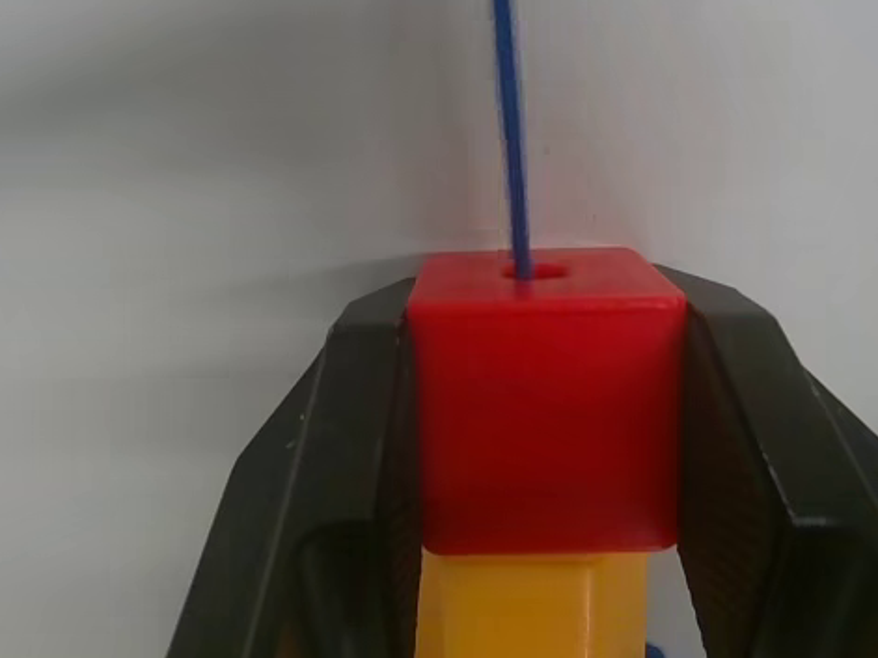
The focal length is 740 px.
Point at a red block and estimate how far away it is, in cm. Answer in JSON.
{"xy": [548, 377], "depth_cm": 7.5}
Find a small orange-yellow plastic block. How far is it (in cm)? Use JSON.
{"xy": [507, 616], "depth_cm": 8.6}
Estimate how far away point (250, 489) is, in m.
0.062
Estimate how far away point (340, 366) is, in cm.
7.0
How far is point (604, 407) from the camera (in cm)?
7.6
